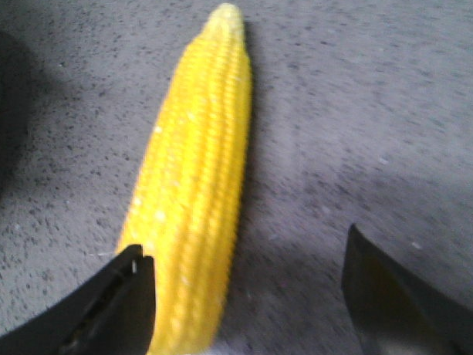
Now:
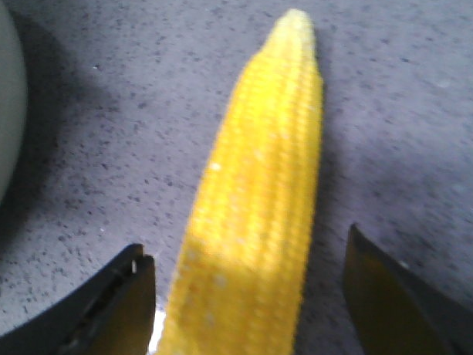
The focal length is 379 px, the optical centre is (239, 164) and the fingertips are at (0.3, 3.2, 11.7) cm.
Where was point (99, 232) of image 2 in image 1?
[66, 204]
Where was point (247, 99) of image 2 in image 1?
[183, 73]
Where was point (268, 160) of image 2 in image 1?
[199, 119]
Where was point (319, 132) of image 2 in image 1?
[245, 99]
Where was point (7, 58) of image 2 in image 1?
out of view
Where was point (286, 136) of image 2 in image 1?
[215, 101]
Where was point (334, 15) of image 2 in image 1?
[265, 9]
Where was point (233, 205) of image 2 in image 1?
[170, 157]
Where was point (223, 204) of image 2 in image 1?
[162, 157]
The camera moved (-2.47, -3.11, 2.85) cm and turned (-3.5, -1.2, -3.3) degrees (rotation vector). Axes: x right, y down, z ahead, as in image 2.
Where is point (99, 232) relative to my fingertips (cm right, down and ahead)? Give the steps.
Match in image 1: (66, 204)
Lens distortion: small
Without the rotation = (66, 204) rotated by (3.5, 1.2, 3.3) degrees = (75, 171)
Disparity in y = 171 - 232 = -61 px
Pixels from centre = 171 - 164 = 7 px
Depth = (focal length * move down - pixels from centre * move ahead) / disparity = (379 * (-3.11) - 7 * 2.85) / (-61) = (-1178.69 - 19.95) / (-61) = -1198.64 / (-61) = 19.6 cm
Right of the camera = (x - centre x) * depth / focal length = (99 - 239) * 19.6 / 379 = -7.2 cm
Down from the camera = (y - centre y) * depth / focal length = (232 - 164) * 19.6 / 379 = 3.5 cm
From the fingertips = (right, down, depth) - fingertips = (-7.2, 3.5, 19.6) - (0.3, 3.2, 11.7) = (-7.5, 0.3, 7.9) cm
Is that point where the fingertips would close? no
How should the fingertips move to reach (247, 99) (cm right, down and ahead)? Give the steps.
Match in image 1: (183, 73)
Lens distortion: small
Without the rotation = (183, 73) rotated by (3.5, 1.2, 3.3) degrees = (196, 46)
Disparity in y = 46 - 99 = -53 px
Pixels from centre = 46 - 164 = -118 px
Depth = (focal length * move down - pixels from centre * move ahead) / disparity = (379 * (-3.11) - (-118) * 2.85) / (-53) = (-1178.69 - (-336.3)) / (-53) = -842.39 / (-53) = 15.9 cm
Right of the camera = (x - centre x) * depth / focal length = (247 - 239) * 15.9 / 379 = 0.3 cm
Down from the camera = (y - centre y) * depth / focal length = (99 - 164) * 15.9 / 379 = -2.7 cm
From the fingertips = (right, down, depth) - fingertips = (0.3, -2.7, 15.9) - (0.3, 3.2, 11.7) = (0.0, -5.9, 4.2) cm
Is that point where the fingertips would close? no
